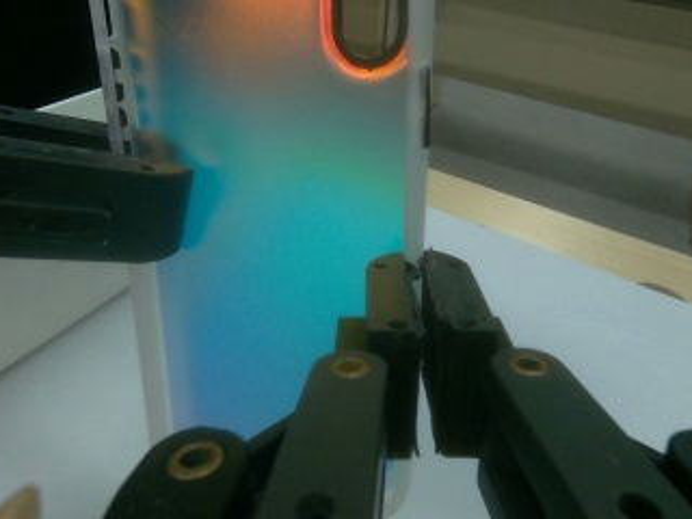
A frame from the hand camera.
> please estimate depth for point <628, 210>
Approximately 1699 mm.
> From where this photo was taken, how far away is point <664, 392>?
Approximately 281 mm.
> what's the gap in depth from point <539, 470> to point <645, 55>
Approximately 1303 mm.
> Estimate the camera's range to point <96, 219>.
Approximately 110 mm.
